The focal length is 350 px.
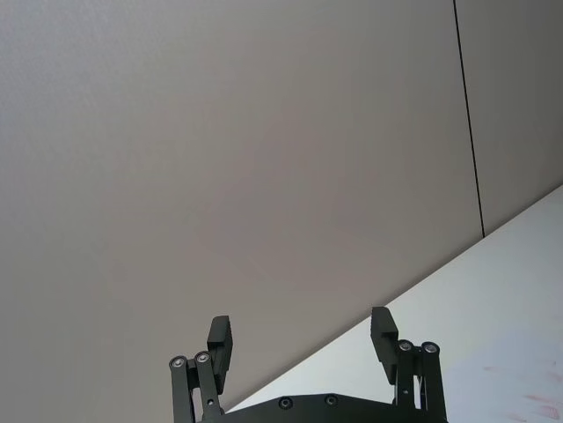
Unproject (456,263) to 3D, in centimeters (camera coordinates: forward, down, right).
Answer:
(53.4, 8.8, 27.0)

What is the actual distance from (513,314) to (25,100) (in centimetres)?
54.1

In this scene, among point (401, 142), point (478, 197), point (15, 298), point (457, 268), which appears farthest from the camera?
point (478, 197)

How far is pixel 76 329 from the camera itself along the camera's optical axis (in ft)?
1.038

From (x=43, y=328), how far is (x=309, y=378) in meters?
0.279

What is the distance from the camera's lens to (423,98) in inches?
18.94

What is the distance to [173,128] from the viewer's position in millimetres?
335

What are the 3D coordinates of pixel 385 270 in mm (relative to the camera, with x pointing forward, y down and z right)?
(491, 92, 146)

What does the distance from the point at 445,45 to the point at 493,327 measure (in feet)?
1.241

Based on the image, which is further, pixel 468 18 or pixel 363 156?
pixel 468 18

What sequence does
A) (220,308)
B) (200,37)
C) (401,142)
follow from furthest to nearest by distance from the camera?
1. (401,142)
2. (220,308)
3. (200,37)

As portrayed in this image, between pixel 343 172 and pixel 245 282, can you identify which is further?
pixel 343 172

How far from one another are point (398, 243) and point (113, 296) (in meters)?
0.370

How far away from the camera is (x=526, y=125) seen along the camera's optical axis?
0.602 m

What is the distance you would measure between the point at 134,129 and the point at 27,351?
21.6 centimetres

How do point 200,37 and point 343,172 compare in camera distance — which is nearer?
point 200,37

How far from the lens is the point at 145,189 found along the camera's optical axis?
330 mm

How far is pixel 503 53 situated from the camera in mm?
546

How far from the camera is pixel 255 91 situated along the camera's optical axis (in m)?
0.369

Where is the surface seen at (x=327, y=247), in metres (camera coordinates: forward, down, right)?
(0.438, 0.052, 0.056)

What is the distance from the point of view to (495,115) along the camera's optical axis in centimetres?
55.8

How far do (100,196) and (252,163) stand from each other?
15.1cm

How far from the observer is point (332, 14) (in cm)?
39.9
